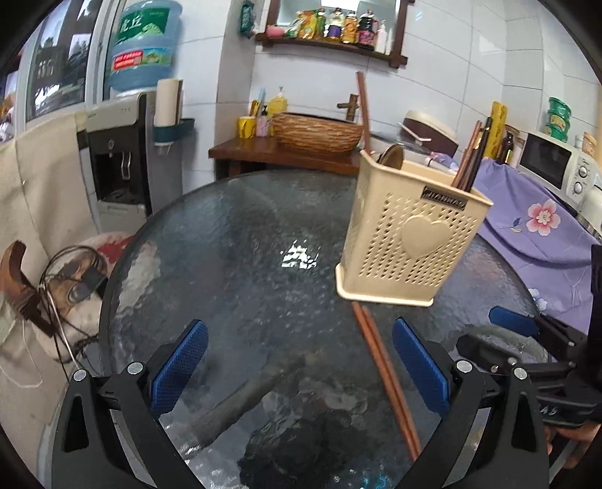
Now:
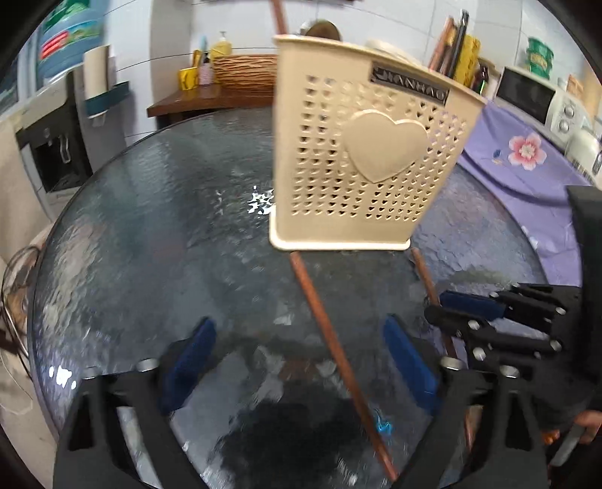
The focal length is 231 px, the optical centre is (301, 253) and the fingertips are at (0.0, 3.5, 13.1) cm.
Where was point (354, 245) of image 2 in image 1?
[394, 300]
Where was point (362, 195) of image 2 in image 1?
[405, 266]
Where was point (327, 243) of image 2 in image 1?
[377, 297]
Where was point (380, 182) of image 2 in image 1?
[417, 258]
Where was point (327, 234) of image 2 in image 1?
[378, 291]
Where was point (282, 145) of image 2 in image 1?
[363, 233]
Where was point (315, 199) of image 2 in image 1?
[374, 267]
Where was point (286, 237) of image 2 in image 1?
[350, 290]
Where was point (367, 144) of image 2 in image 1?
[413, 235]
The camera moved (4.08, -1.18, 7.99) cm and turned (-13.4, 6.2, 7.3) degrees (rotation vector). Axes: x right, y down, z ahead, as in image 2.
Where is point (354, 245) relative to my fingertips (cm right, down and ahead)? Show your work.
Same point in image 1: (394, 300)
Lens distortion: too large to triangulate
Depth ~ 19.7 cm
Right of the camera = (x - centre x) * depth / focal length = (354 - 301) * 19.7 / 231 = 4.5 cm
Down from the camera = (y - centre y) * depth / focal length = (245 - 253) * 19.7 / 231 = -0.7 cm
From the fingertips = (right, down, depth) - fingertips = (4.5, -0.7, 19.7) - (0.0, 3.5, 13.1) = (4.5, -4.2, 6.6) cm
Between the fingers? no
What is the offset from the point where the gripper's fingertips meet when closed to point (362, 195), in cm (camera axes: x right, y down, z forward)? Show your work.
Same point in image 1: (405, 266)
Lens distortion: too large to triangulate
Depth ~ 15.6 cm
Right of the camera ~ 4.4 cm
Down from the camera ~ -4.1 cm
From the fingertips = (right, down, depth) - fingertips = (4.4, -4.1, 15.6) - (0.0, 3.5, 13.1) = (4.4, -7.6, 2.5) cm
Between the fingers? no
